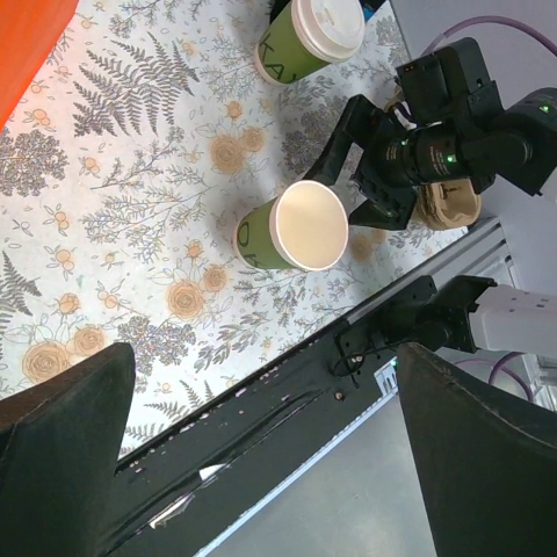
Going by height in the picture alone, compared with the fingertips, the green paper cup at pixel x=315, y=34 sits higher.
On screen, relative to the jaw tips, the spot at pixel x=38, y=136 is higher.
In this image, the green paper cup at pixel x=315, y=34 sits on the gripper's right.
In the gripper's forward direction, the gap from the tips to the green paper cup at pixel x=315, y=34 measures 436 millimeters.
